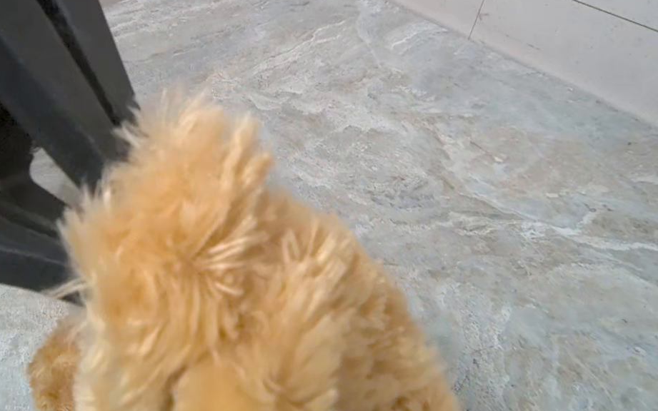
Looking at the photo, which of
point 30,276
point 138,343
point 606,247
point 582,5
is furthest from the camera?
point 582,5

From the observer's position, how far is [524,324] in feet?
1.311

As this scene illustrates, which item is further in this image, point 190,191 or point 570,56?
point 570,56

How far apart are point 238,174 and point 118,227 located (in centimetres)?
2.2

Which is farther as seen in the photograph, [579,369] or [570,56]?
[570,56]

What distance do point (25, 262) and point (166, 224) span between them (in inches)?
1.65

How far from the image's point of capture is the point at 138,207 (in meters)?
0.077

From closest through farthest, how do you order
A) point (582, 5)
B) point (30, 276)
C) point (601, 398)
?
point (30, 276), point (601, 398), point (582, 5)

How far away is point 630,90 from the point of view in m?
0.615

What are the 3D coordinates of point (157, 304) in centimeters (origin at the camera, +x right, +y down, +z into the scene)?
(-2.7, 1.4, 7.2)

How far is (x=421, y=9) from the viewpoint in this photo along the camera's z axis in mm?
727

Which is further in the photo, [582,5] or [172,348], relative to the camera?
[582,5]

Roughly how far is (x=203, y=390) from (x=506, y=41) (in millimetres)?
683

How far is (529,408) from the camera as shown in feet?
1.178

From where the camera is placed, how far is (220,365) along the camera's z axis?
0.237 ft

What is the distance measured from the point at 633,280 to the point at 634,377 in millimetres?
85

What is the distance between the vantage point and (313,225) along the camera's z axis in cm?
9.4

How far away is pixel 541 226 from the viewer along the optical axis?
0.468 meters

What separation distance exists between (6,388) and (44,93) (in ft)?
0.982

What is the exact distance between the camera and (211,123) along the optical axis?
0.089 meters

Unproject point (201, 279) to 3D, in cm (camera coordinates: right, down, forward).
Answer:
(-2.1, 1.1, 7.6)

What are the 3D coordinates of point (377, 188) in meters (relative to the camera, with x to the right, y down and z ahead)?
(0.038, -0.015, 0.466)
